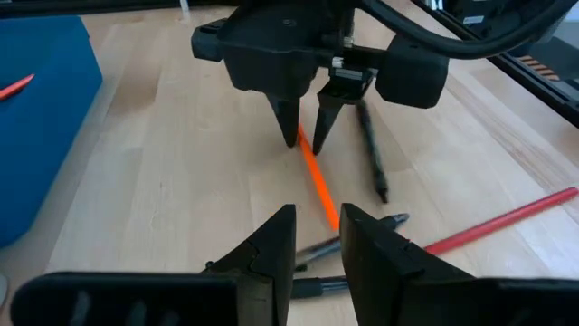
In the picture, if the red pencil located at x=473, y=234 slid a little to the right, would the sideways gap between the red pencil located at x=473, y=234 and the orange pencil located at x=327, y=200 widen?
yes
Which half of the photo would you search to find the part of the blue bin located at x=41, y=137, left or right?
left
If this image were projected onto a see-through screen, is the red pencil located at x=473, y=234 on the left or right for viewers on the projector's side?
right
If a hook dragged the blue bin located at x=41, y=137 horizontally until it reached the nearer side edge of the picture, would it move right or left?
left
